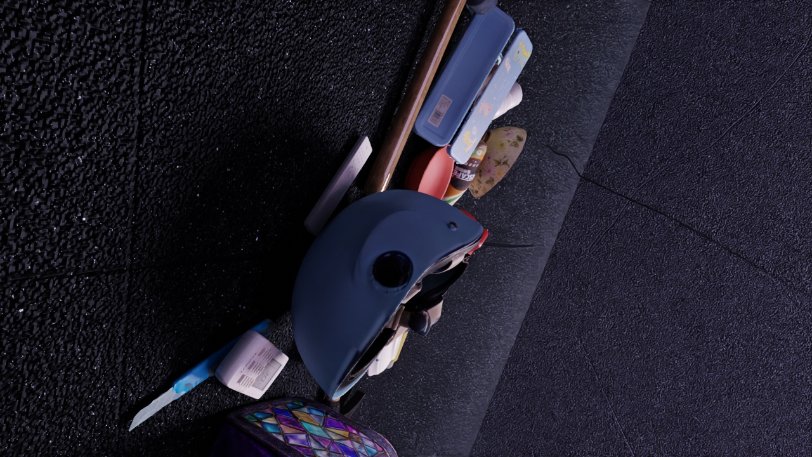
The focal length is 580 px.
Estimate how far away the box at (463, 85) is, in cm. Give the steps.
Edge pixels: (509, 16), (434, 146)
Actual size ≈ 21.3 cm
Size in the image = √((509 − 434)² + (146 − 16)²) = 150 px
Depth = focal length × actual size / size in the image = 580 × 21.3 / 150 = 82.4 cm
